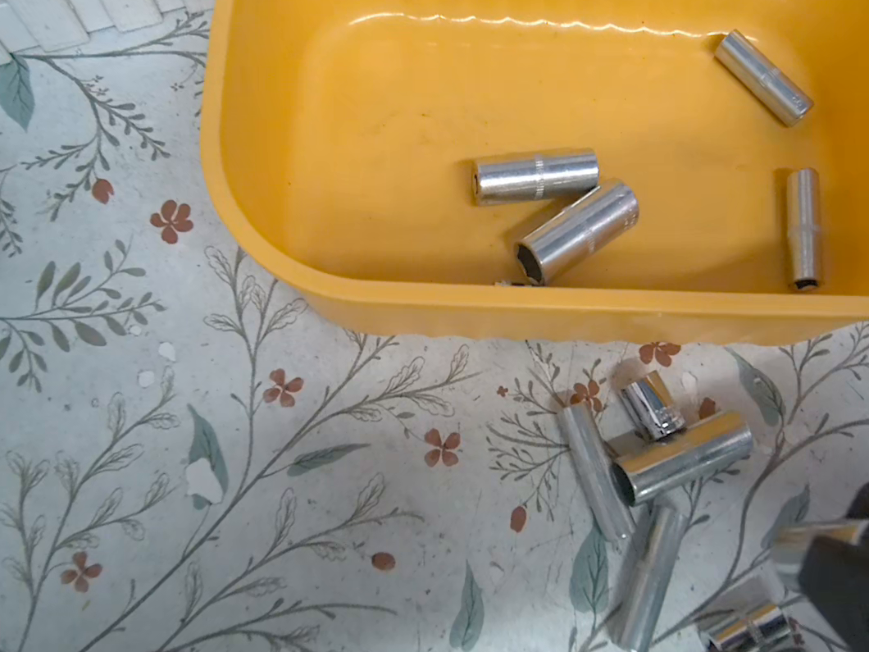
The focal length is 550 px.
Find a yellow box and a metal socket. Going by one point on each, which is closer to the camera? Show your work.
Yellow box: at (439, 24), depth ≈ 23.9 cm
Metal socket: at (602, 212), depth ≈ 21.1 cm
Comparison: 21.1 < 23.9
Closer: metal socket
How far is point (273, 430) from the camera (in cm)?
20.0
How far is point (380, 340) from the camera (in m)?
0.209
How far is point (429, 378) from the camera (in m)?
0.207
